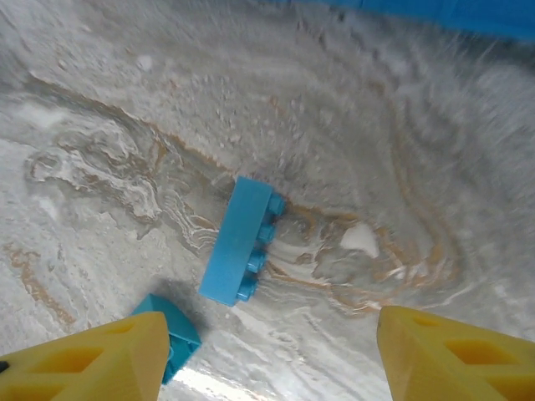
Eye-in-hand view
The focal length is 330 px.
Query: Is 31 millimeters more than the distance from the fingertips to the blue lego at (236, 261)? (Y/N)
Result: N.
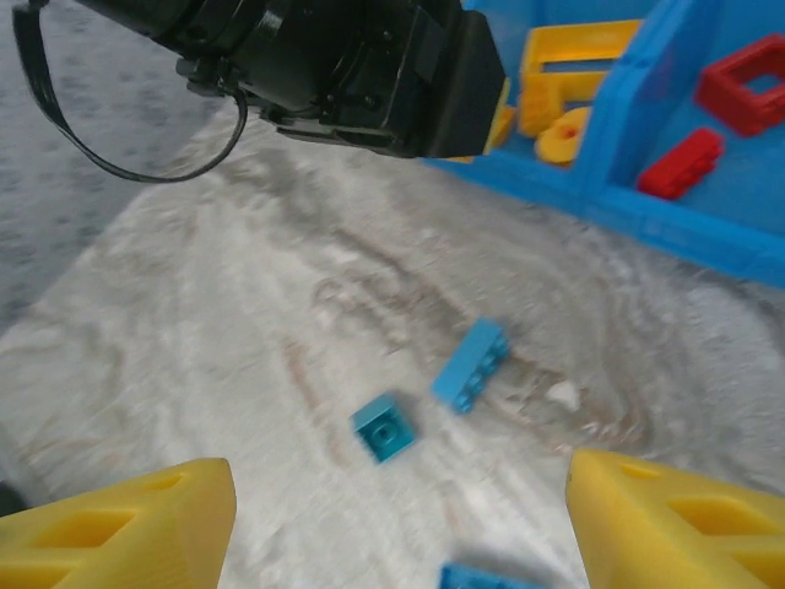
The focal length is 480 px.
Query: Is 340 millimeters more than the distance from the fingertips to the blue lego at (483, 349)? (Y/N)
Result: Y.
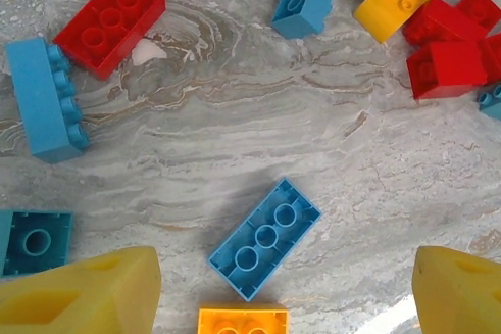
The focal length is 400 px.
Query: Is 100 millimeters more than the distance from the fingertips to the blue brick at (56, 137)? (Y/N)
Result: N.
